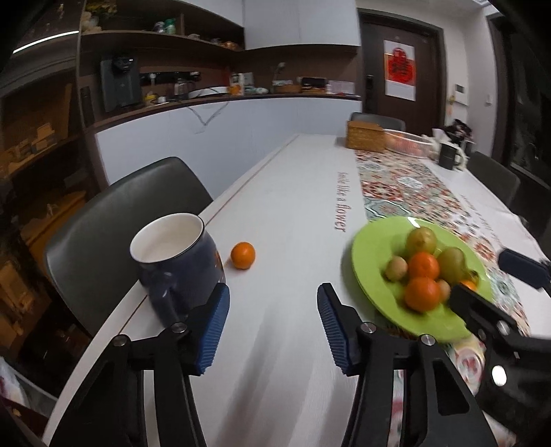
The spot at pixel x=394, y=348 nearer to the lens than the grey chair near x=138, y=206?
yes
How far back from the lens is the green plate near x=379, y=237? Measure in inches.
Approximately 11 inches.
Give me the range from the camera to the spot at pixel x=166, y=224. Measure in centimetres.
21 centimetres.
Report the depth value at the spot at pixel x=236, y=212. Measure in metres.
It's about 0.38 metres away.
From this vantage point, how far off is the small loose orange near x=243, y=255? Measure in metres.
Roughly 0.25 metres from the viewpoint.
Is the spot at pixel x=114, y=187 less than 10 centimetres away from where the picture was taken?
no
